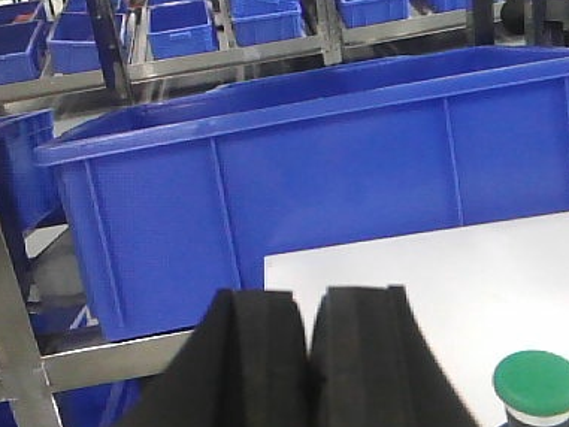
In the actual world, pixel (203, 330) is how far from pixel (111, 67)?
119.4 cm
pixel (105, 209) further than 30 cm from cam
yes
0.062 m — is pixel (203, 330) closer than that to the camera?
no
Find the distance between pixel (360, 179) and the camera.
60.1 cm
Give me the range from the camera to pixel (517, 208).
61.4 cm
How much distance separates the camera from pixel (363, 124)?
58.8 cm
